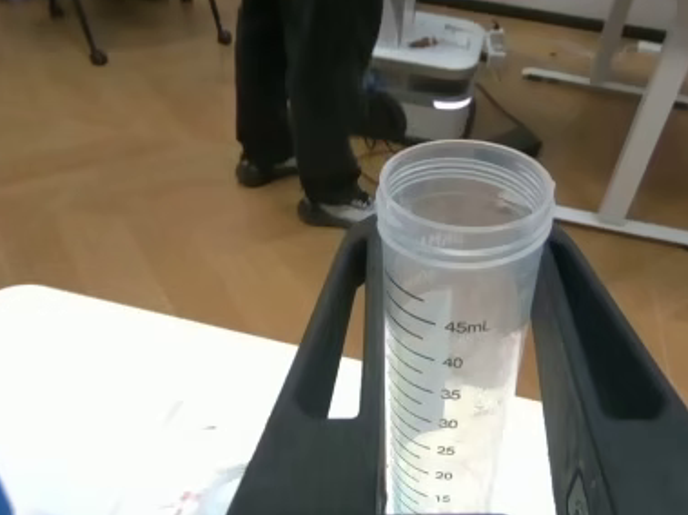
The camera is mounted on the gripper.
From the camera's viewpoint, the closer of the surface at <33, 46> and the surface at <97, 185> is the surface at <97, 185>.
The estimated depth of the surface at <235, 2> from the camera is 9.2 feet.
The camera is separated from the surface at <503, 53> by 7.7 feet.
The distance of the surface at <33, 46> from the surface at <224, 20> is about 2.5 feet.
The estimated distance from the surface at <97, 185> to the surface at <8, 178> is 0.8 feet.
Measured from the camera, the farther of the surface at <224, 20> and the surface at <8, 178> is the surface at <224, 20>.
The surface at <44, 82> is at a depth of 7.0 feet.
